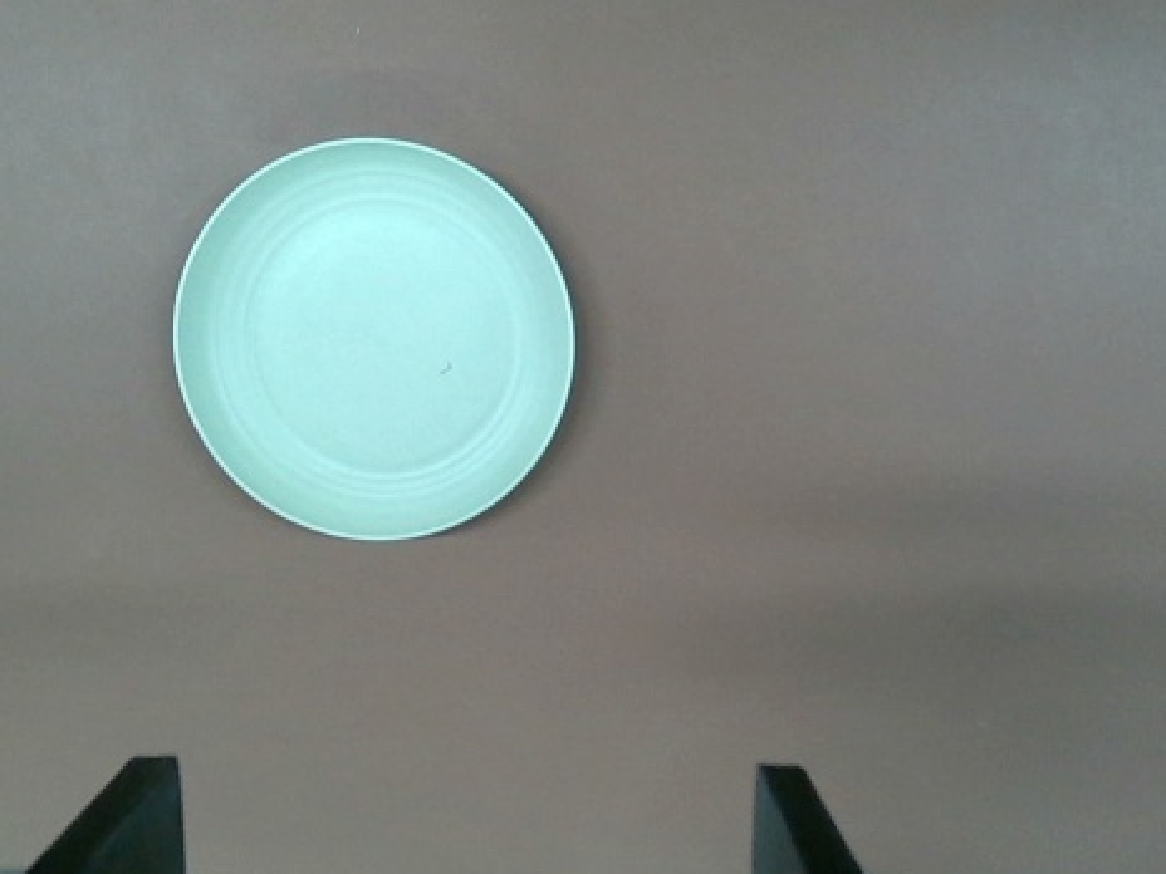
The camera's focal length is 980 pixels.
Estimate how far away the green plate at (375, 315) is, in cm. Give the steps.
Real span: about 22.6 cm
Opposite edges: (174, 339), (574, 339)
Span in the image = 574 - 174 = 400 px
Depth = focal length * real span / span in the image = 980 * 22.6 / 400 = 55.4 cm
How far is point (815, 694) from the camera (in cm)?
59.5
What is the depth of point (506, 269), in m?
0.550
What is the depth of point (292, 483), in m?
0.569
